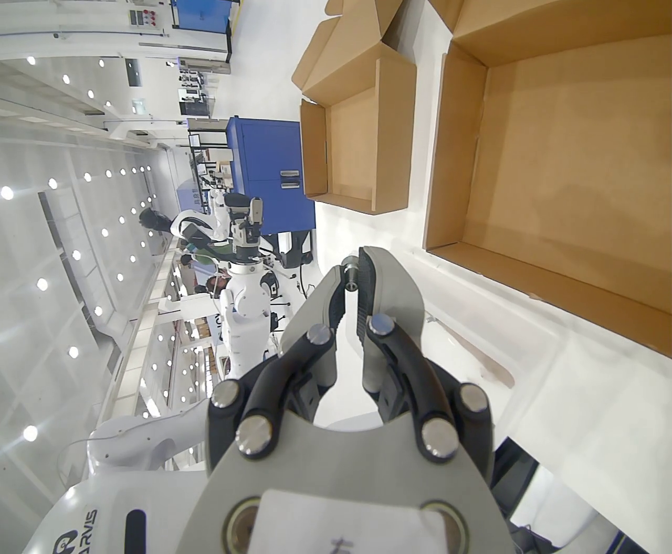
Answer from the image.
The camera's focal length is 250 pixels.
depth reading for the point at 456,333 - 37.9 cm.
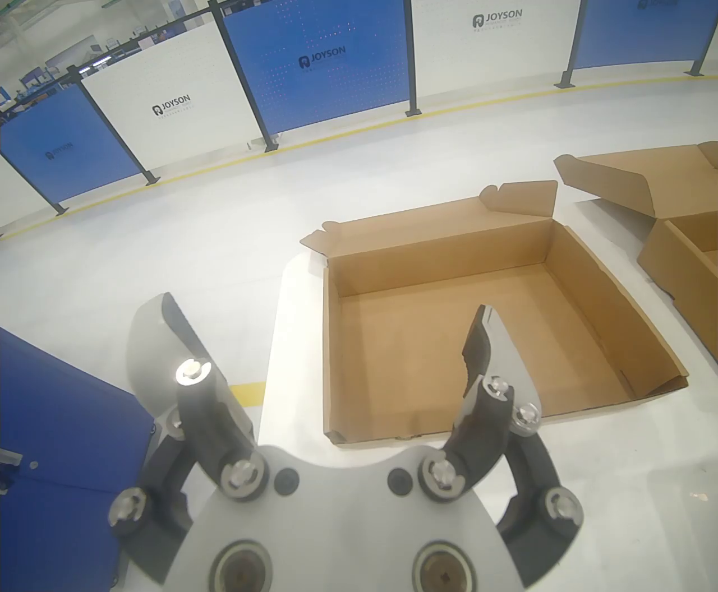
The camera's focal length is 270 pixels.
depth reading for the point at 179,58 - 232.8 cm.
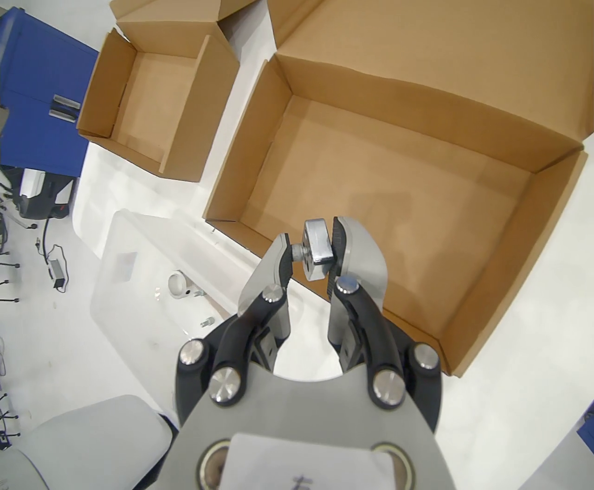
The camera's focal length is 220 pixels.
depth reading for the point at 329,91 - 26.5 cm.
